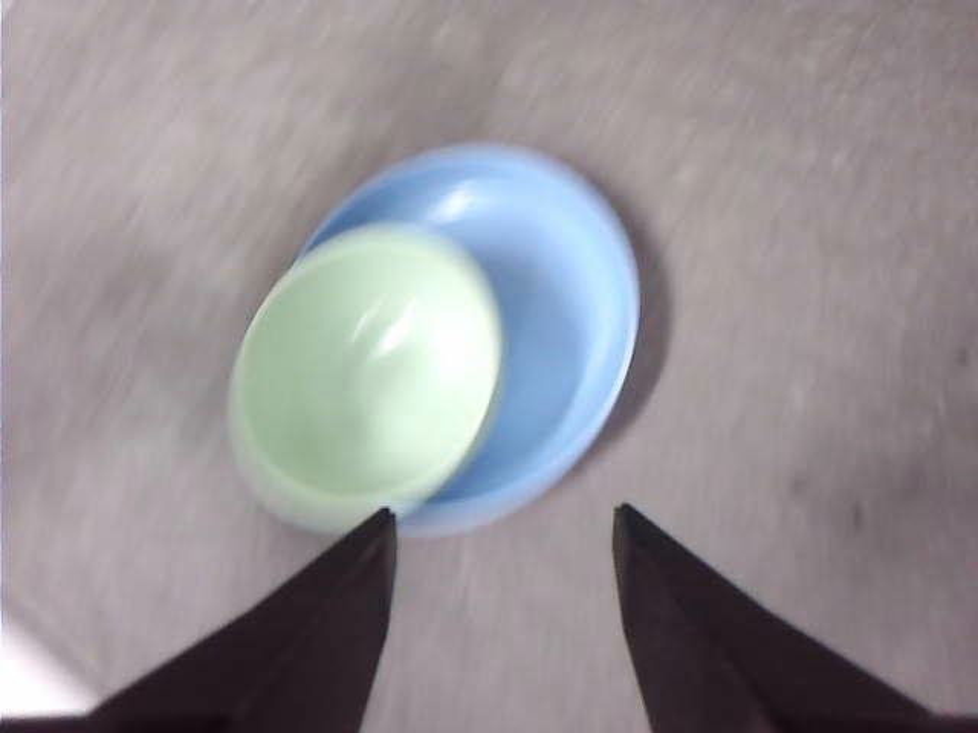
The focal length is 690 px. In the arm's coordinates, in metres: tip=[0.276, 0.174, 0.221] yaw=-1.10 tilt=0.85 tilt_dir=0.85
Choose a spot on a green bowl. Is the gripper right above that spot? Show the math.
Green bowl: pixel (364, 377)
Going straight down, the gripper lands at: (678, 605)
Error right in the picture ≈ -0.149 m
Error up in the picture ≈ 0.114 m
Picture right, in the arm's axes = (cos(yaw), sin(yaw)) = (cos(-1.10), sin(-1.10)) = (0.454, -0.891)
Picture up, in the arm's axes = (-sin(yaw), cos(yaw)) = (0.891, 0.454)
Move = error right × picture right + error up × picture up = -0.149 × (0.454, -0.891) + 0.114 × (0.891, 0.454) = (0.034, 0.185) m
Goal = tip + move = (0.276, 0.174) + (0.034, 0.185) = (0.310, 0.359) m
Distance to move = √(0.034² + 0.185²) = 0.188 m
Lined up (within 0.02 m)? 0.188 ≥ 0.02, so no
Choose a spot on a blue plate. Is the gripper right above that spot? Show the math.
Blue plate: pixel (547, 240)
Going straight down, the gripper lands at: (678, 605)
Error right in the picture ≈ -0.046 m
Error up in the picture ≈ 0.177 m
Picture right, in the arm's axes = (cos(yaw), sin(yaw)) = (cos(-1.10), sin(-1.10)) = (0.454, -0.891)
Picture up, in the arm's axes = (-sin(yaw), cos(yaw)) = (0.891, 0.454)
Move = error right × picture right + error up × picture up = -0.046 × (0.454, -0.891) + 0.177 × (0.891, 0.454) = (0.137, 0.121) m
Goal = tip + move = (0.276, 0.174) + (0.137, 0.121) = (0.413, 0.295) m
Distance to move = √(0.137² + 0.121²) = 0.183 m
Lined up (within 0.02 m)? 0.183 ≥ 0.02, so no
